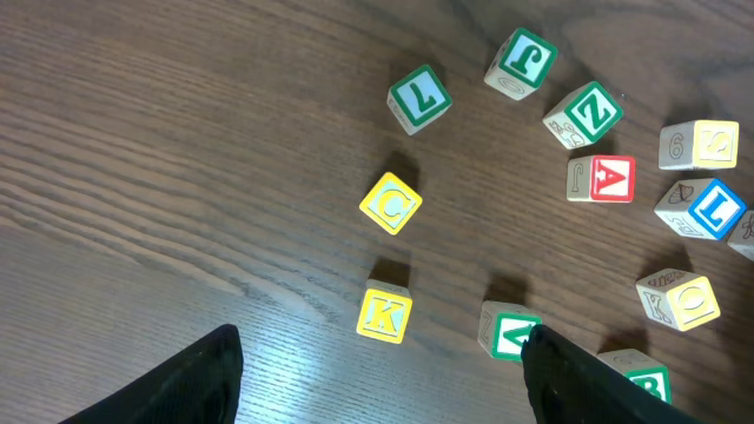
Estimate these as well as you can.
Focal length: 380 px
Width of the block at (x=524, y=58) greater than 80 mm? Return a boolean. False
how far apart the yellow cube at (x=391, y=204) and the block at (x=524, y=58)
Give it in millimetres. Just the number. 126
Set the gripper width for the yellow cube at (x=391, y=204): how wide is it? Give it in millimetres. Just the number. 29
